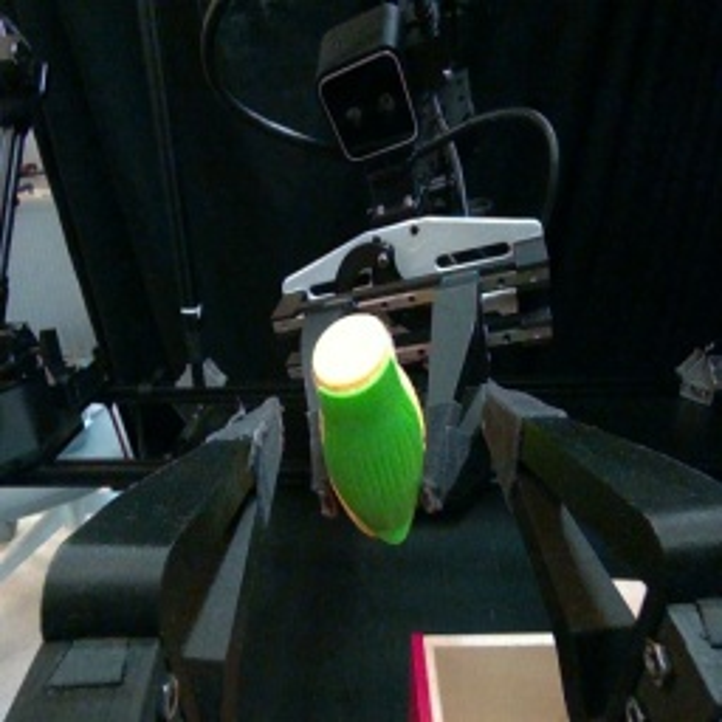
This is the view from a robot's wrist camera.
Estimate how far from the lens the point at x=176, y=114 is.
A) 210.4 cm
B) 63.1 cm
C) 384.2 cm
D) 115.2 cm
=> B) 63.1 cm
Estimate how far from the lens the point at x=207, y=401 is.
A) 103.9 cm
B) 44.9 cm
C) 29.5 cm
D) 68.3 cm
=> D) 68.3 cm
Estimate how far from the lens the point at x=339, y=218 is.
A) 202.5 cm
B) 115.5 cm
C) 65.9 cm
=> C) 65.9 cm
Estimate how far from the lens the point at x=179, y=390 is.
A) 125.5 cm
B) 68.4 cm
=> B) 68.4 cm
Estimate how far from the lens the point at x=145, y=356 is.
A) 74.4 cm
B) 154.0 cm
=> A) 74.4 cm
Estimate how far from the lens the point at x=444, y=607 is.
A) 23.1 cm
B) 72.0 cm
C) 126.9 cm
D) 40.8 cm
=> D) 40.8 cm
